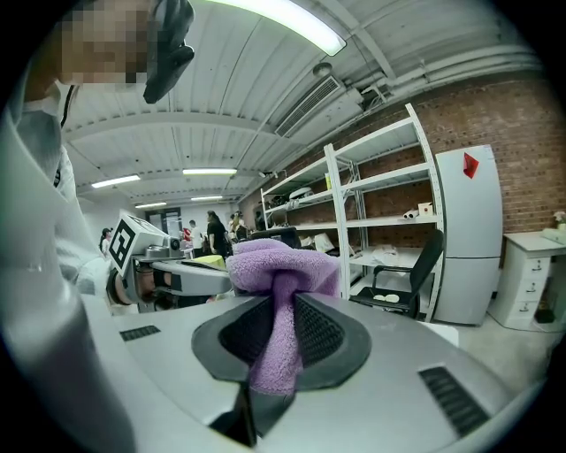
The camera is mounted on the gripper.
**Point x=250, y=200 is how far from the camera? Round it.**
18 feet

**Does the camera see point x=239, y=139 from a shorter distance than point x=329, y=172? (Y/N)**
N

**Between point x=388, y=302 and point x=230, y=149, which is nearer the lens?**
point x=388, y=302

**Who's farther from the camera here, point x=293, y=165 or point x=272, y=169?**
point x=272, y=169

